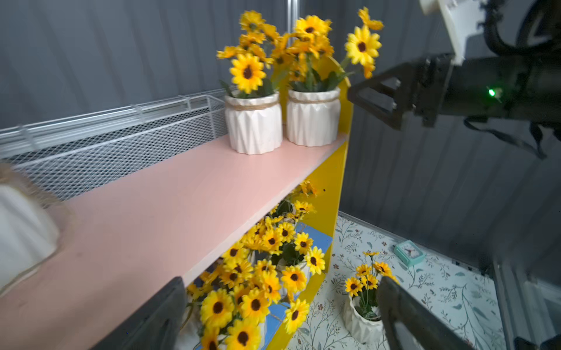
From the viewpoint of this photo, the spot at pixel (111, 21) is 310 millimeters away.
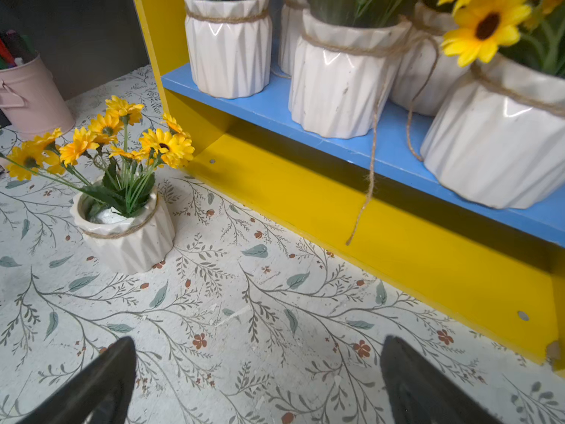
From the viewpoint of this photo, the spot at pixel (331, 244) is 333 millimeters away.
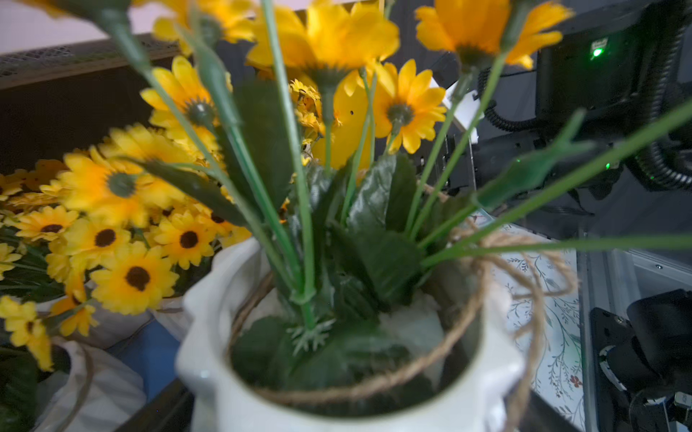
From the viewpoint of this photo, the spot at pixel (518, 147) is 223 millimeters away.
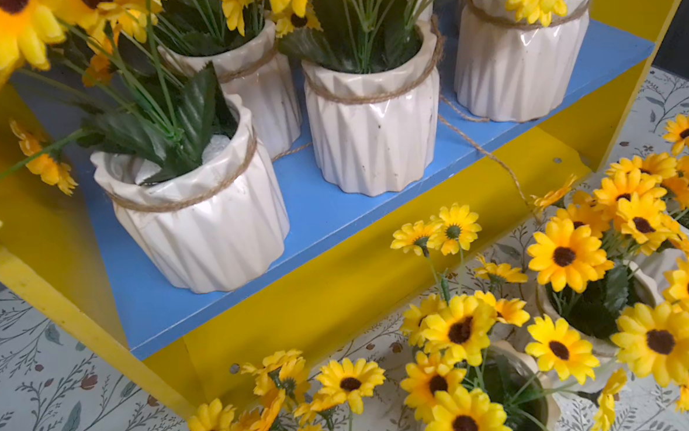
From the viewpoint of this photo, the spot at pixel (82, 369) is 378 millimeters away.
